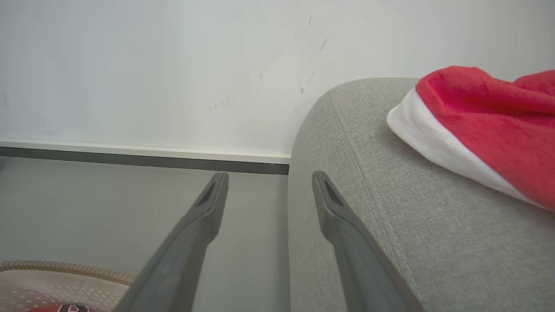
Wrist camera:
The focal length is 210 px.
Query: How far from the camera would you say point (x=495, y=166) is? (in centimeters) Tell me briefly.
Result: The range from the camera to point (x=495, y=166) is 11 cm.
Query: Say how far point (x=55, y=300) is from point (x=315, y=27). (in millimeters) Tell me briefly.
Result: Point (x=315, y=27) lies at a distance from point (x=55, y=300) of about 620 mm.
